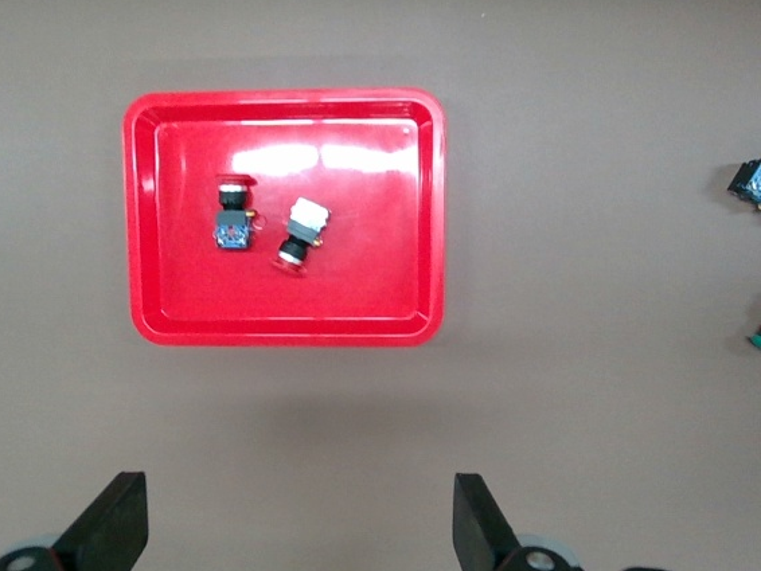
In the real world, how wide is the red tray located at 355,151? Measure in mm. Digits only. 331
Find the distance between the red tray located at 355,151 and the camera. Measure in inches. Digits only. 21.9
